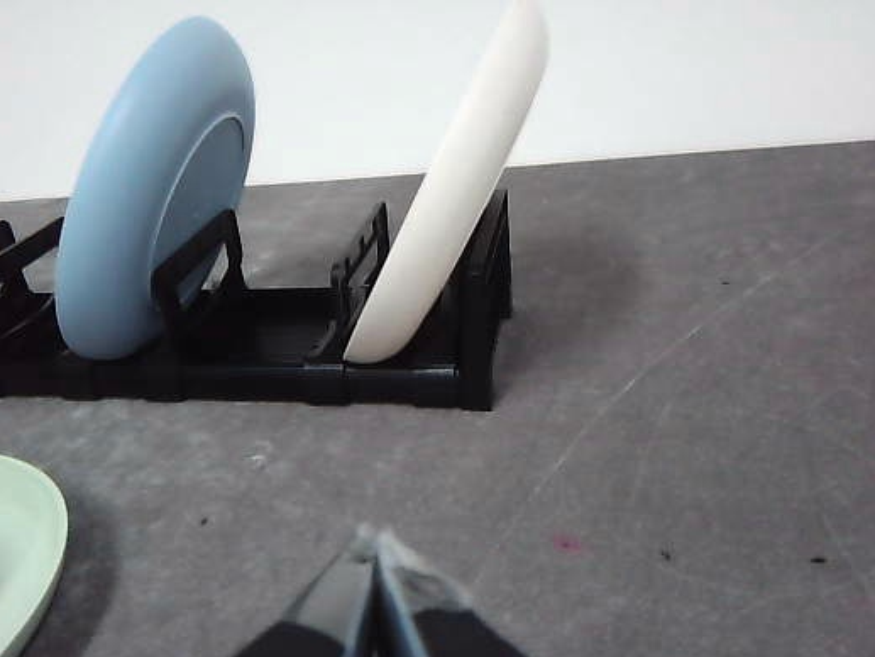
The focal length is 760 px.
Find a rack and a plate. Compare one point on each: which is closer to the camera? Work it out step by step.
Rack: pixel (280, 329), depth ≈ 51.3 cm
Plate: pixel (170, 151), depth ≈ 36.9 cm
Comparison: 36.9 < 51.3
Closer to the camera: plate
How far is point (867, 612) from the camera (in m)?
0.265
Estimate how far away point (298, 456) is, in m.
0.391
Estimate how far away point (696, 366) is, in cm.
40.6
